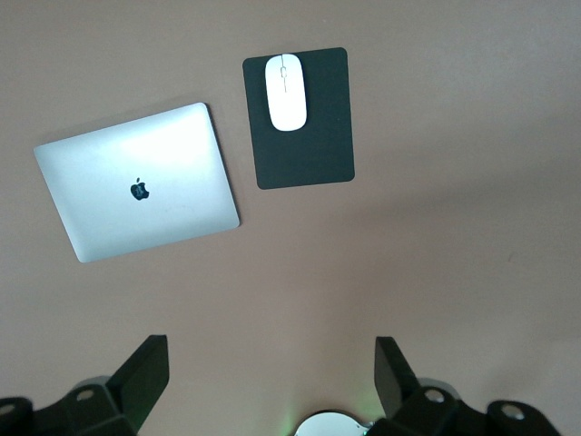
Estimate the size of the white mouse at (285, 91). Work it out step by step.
True size ≈ 11.2 cm
Edges: (281, 55), (290, 130)
Size in the image = sqrt((290 - 281)^2 + (130 - 55)^2) = 76 px
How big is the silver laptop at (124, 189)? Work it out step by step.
True size ≈ 30.7 cm
Edges: (57, 208), (223, 163)
Size in the image = sqrt((223 - 57)^2 + (208 - 163)^2) = 172 px
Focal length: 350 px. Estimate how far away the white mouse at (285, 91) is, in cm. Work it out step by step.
Distance from the camera = focal length * true size / size in the image = 350 * 11.2 / 76 = 51.6 cm
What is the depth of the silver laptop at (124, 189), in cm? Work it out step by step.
Distance from the camera = focal length * true size / size in the image = 350 * 30.7 / 172 = 62.5 cm
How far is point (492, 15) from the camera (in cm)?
52.8
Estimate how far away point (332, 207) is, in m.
0.606
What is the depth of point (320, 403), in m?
0.705
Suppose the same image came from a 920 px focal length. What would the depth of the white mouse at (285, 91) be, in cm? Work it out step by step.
Distance from the camera = focal length * true size / size in the image = 920 * 11.2 / 76 = 135.6 cm
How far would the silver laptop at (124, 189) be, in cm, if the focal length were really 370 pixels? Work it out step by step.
Distance from the camera = focal length * true size / size in the image = 370 * 30.7 / 172 = 66.0 cm
